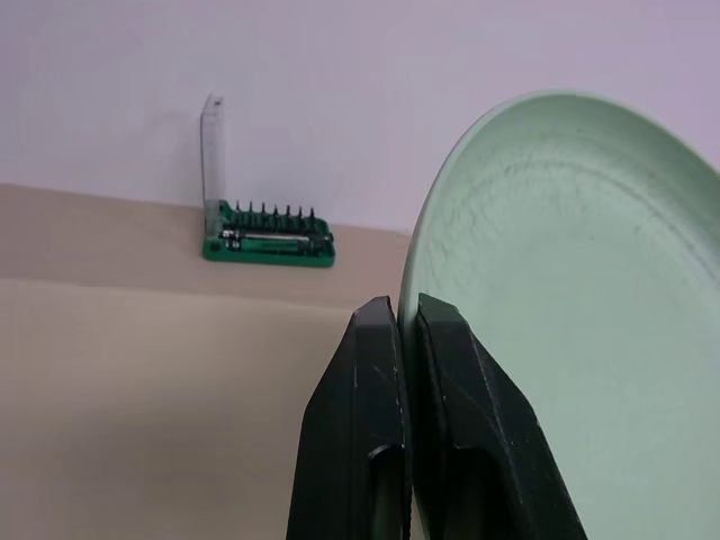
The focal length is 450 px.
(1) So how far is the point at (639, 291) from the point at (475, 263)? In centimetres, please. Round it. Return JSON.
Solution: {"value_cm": 8}
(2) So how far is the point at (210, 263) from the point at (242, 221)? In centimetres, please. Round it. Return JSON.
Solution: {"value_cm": 8}
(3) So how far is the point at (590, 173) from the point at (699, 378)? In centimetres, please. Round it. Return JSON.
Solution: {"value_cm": 8}
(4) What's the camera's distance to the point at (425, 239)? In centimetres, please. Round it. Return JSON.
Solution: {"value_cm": 11}
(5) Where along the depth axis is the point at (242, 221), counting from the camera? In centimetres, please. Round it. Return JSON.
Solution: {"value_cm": 54}
